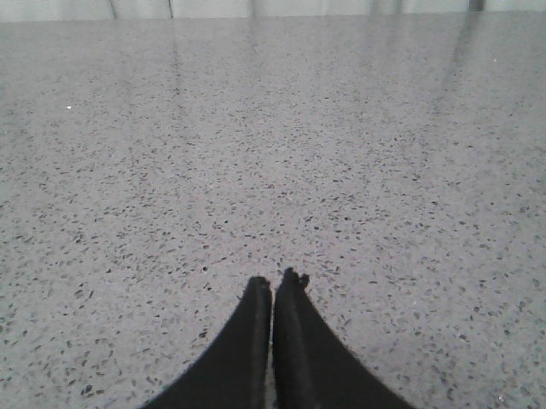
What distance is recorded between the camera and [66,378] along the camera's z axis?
143 millimetres

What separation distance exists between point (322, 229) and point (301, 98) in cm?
16.1

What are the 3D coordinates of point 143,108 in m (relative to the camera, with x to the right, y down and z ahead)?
(-0.098, -0.060, 0.319)

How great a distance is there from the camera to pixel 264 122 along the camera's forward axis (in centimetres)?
30.0

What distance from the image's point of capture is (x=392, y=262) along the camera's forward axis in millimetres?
186

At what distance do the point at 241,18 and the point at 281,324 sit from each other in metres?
0.514

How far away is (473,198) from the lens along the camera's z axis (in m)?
0.225

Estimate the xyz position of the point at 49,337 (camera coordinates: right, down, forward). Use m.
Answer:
(-0.082, 0.055, 0.156)

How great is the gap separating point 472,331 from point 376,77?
265 mm

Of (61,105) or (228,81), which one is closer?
(61,105)

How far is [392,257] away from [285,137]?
12.1 cm

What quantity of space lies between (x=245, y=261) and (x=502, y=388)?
105 millimetres

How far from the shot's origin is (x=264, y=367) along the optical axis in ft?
0.240

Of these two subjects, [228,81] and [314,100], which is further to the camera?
[228,81]

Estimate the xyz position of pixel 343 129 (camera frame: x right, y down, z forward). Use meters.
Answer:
(0.048, -0.040, 0.290)

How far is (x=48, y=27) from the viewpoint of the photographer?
51.0cm

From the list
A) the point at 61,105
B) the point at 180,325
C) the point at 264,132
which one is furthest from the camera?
the point at 61,105

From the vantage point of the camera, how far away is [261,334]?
0.083 m

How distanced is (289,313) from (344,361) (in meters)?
0.020

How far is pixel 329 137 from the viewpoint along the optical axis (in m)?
0.281

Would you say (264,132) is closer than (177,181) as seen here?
No

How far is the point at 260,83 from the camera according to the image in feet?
1.187

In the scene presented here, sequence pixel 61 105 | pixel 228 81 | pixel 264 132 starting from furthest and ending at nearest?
pixel 228 81
pixel 61 105
pixel 264 132
